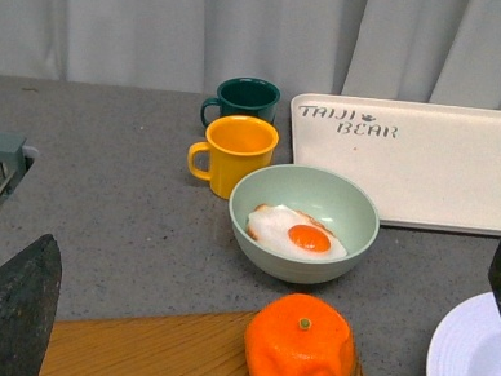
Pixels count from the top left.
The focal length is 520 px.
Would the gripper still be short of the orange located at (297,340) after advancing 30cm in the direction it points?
No.
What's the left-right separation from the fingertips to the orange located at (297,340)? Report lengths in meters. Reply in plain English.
Compared with the fingertips, the orange located at (297,340) sits off to the side by 0.038m to the right.
